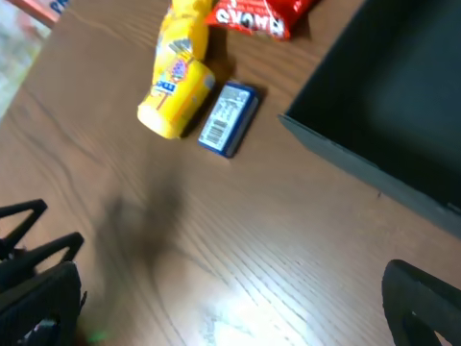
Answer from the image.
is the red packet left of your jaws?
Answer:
nope
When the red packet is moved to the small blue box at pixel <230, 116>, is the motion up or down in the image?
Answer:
down
